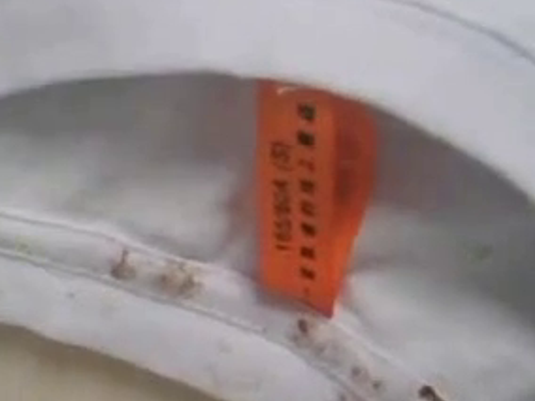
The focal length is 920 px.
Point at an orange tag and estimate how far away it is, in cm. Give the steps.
Location: (315, 194)
Opposite edges: (255, 197), (368, 201)
Apparent size = √((368 − 255)² + (201 − 197)²) = 113 px
True size ≈ 2.1 cm
Depth = focal length × true size ÷ apparent size = 920 × 2.1 ÷ 113 = 17.1 cm
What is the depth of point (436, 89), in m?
0.151
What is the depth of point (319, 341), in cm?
19.0
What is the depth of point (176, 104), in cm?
17.5
